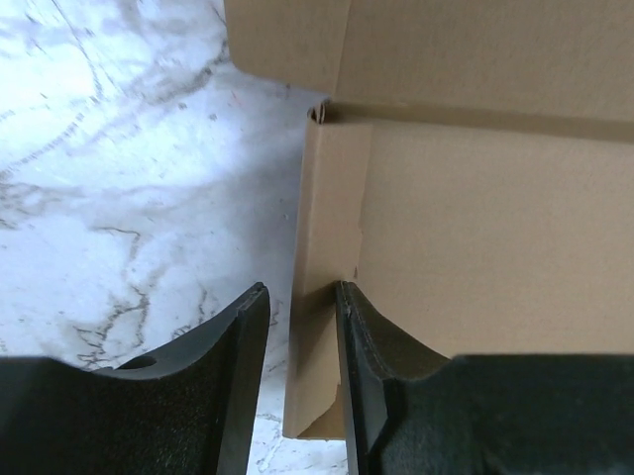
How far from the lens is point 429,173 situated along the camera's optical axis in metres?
0.15

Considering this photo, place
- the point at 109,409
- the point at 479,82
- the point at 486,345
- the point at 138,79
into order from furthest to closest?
the point at 486,345
the point at 138,79
the point at 479,82
the point at 109,409

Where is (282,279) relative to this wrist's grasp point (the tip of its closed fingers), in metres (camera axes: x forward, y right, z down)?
(0.022, -0.009, -0.002)

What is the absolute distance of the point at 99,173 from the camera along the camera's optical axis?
14.0 centimetres

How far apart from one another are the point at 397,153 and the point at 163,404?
0.12 m

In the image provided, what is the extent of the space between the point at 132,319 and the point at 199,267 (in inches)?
1.39

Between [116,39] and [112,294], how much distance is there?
0.09 meters

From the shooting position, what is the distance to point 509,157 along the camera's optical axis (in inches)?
5.87

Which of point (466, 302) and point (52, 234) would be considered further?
point (466, 302)

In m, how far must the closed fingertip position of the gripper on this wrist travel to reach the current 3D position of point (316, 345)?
0.02

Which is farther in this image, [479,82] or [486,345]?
[486,345]

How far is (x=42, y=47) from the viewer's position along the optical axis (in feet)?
0.41

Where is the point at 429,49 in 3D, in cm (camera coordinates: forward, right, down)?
(9.4, 2.6, -4.7)

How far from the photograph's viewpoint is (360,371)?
0.07 metres

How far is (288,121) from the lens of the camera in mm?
150

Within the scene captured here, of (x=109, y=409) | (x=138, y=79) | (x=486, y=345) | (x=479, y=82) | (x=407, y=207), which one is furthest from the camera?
(x=486, y=345)

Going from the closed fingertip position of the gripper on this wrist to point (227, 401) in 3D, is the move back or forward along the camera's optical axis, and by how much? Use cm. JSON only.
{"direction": "back", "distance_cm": 7.3}

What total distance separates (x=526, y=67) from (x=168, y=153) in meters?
0.12

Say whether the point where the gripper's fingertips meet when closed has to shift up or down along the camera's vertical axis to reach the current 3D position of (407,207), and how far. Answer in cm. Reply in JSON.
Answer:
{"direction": "up", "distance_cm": 3.3}

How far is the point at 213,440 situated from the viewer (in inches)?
2.74

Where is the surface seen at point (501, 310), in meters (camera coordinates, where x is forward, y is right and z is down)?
(0.174, 0.081, 0.030)

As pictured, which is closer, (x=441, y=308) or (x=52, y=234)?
(x=52, y=234)

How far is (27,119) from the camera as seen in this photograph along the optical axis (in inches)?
5.07

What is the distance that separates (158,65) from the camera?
13.3cm

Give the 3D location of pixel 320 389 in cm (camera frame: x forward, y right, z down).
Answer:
(16.2, 0.0, 6.1)

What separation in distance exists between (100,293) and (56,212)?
35mm

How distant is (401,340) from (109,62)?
12.9 cm
